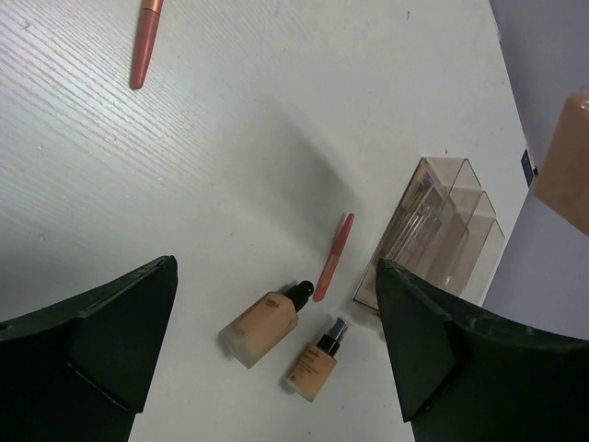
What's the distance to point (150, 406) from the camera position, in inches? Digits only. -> 11.9
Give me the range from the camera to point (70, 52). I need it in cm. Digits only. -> 21.9
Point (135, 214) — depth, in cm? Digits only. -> 26.4
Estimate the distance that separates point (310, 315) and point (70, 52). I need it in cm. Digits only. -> 32.7
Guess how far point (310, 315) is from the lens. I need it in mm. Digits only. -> 413
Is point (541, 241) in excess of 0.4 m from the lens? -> Yes.
